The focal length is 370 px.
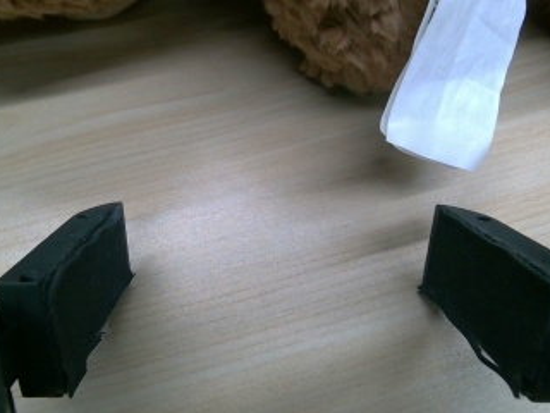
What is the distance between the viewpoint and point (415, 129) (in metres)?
0.100

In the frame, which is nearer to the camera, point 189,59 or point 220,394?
point 220,394

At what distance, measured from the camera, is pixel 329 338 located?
9.7 centimetres

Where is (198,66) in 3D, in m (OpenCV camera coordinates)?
(-0.029, -0.053, 0.140)

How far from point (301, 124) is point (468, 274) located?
72mm

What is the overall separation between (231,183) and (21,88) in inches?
3.49

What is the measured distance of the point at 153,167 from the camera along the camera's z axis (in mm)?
117

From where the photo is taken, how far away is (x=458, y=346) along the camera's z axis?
0.323 ft

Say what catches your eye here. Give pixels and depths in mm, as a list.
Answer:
- white tag (456,81): 100 mm

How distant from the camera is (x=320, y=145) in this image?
12.6 centimetres

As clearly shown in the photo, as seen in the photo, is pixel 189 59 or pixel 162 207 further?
pixel 189 59

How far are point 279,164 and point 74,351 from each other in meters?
0.079

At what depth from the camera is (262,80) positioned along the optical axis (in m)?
0.139

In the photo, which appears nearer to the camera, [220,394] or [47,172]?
[220,394]

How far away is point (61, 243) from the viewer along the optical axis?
0.068m

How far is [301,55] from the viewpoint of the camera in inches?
5.77

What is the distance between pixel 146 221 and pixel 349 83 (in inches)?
3.17

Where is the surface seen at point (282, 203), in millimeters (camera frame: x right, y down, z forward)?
(2, -1, 114)
